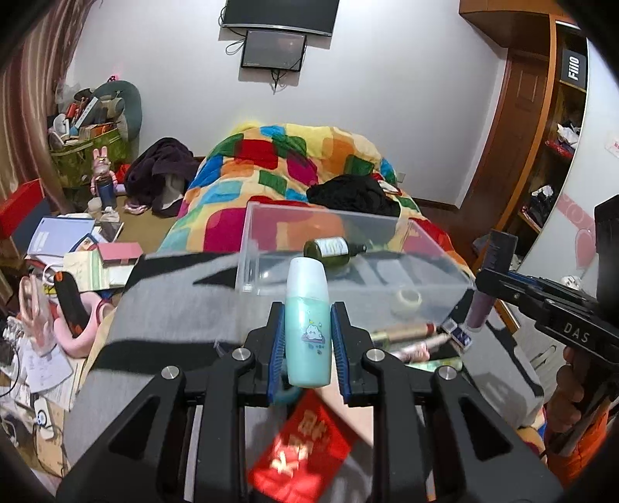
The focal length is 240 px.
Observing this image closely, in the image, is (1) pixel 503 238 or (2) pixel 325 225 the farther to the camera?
(2) pixel 325 225

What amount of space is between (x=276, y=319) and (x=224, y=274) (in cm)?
19.6

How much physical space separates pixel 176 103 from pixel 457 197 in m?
2.821

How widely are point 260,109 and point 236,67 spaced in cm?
37.5

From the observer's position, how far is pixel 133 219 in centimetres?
73.1

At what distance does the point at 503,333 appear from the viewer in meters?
0.262

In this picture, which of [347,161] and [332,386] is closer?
[332,386]

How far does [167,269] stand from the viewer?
0.272 metres

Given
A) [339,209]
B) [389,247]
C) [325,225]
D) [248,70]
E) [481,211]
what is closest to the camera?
[325,225]

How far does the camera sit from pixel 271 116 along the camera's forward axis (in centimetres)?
149.3

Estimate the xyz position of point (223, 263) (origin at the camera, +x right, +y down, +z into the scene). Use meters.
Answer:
(-0.112, 0.019, 0.297)

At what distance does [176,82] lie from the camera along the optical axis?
3.759 ft

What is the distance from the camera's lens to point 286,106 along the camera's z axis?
1.468 metres

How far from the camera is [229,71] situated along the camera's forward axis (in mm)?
1208

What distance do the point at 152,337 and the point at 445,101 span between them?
2345mm

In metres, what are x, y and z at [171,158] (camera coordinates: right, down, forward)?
(-0.543, -0.357, 0.768)

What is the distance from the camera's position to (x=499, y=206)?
1.661 metres

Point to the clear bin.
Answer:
(271, 240)
